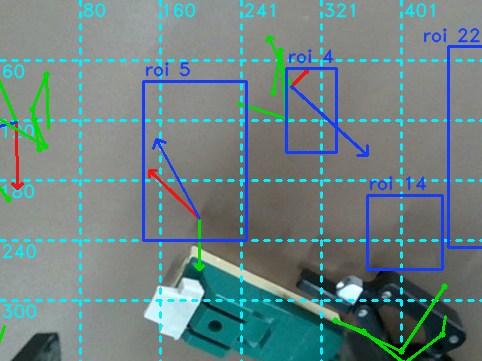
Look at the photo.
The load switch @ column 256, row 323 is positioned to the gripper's right.
